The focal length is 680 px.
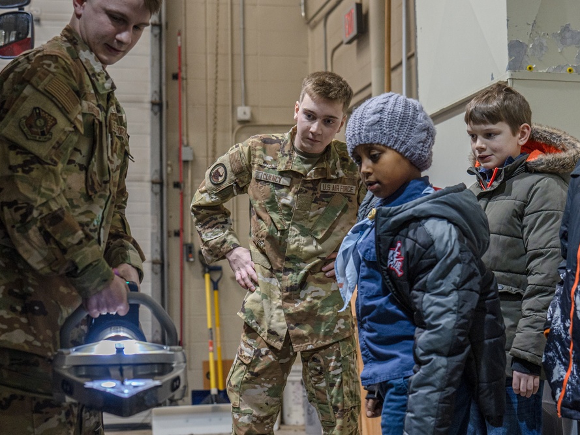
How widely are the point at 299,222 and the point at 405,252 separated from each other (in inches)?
38.0

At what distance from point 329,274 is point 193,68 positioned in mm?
3916

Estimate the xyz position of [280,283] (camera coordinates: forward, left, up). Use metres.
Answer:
(2.43, 0.04, -0.24)

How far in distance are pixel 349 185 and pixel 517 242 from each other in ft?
2.29

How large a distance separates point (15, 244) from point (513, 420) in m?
1.44

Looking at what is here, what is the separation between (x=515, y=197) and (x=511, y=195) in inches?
0.6

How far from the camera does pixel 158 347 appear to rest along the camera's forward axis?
3.87 feet

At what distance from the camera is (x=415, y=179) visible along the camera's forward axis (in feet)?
5.45

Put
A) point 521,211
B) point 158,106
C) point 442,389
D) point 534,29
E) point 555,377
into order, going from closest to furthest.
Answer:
1. point 442,389
2. point 555,377
3. point 521,211
4. point 534,29
5. point 158,106

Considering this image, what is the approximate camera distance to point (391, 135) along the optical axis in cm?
162

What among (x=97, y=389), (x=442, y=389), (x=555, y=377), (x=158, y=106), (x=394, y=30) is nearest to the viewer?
(x=97, y=389)

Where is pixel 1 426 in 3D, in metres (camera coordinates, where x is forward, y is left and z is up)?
(1.30, 0.56, -0.40)

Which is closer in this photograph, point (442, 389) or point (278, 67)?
point (442, 389)

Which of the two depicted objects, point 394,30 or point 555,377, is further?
point 394,30

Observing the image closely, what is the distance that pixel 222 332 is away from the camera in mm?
5691

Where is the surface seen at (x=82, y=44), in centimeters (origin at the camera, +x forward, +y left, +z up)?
(145, 45, 37)

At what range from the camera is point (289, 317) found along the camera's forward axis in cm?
238

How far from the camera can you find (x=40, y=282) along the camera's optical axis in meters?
1.36

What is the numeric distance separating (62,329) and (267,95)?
195 inches

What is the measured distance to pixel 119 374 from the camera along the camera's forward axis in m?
1.13

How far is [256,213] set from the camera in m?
2.51

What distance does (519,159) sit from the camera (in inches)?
82.1

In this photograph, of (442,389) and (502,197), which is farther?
(502,197)
